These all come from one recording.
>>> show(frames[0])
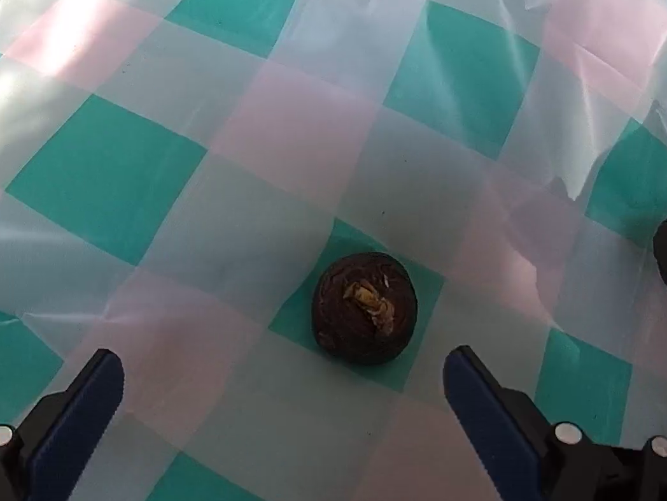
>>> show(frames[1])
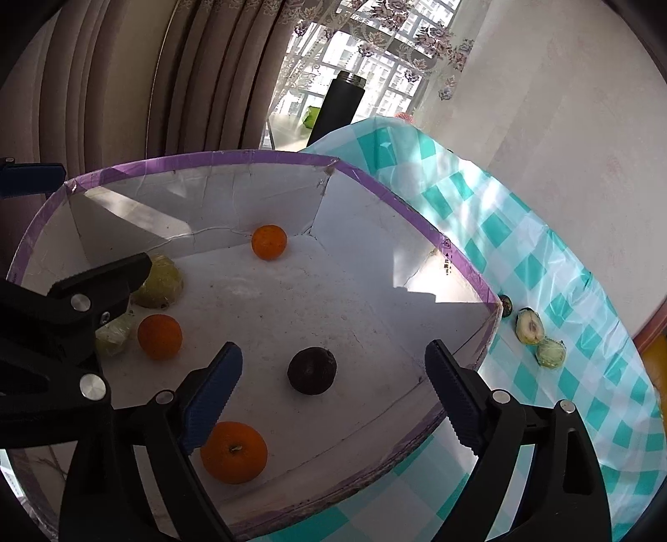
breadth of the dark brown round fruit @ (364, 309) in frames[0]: 3.8 cm
